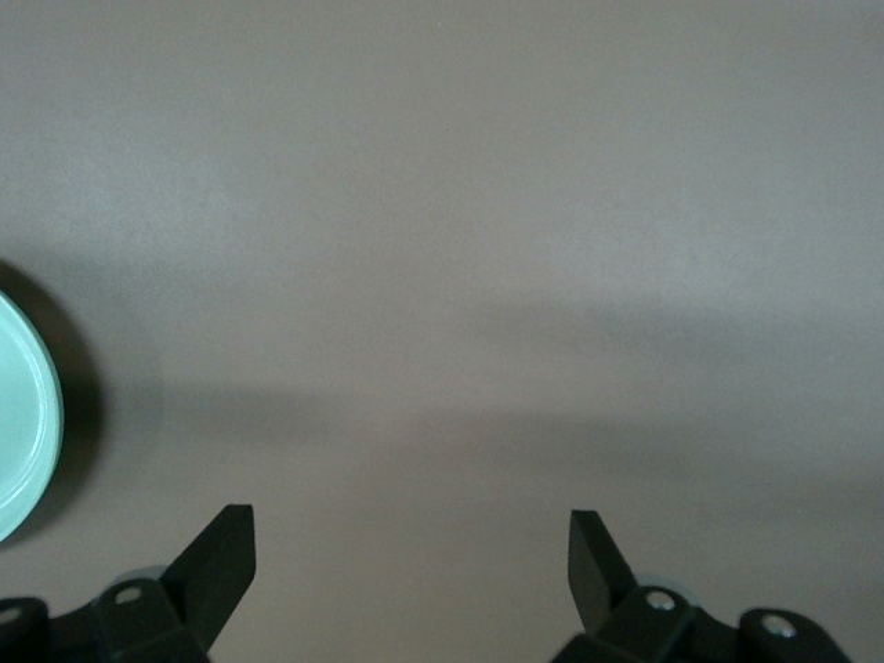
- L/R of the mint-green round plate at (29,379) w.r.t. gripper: Left
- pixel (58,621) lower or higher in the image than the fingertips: Lower
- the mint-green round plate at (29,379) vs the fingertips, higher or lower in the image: Higher
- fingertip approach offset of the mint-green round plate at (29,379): 158mm
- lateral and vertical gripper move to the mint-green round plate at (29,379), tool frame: Left by 241mm / up by 23mm
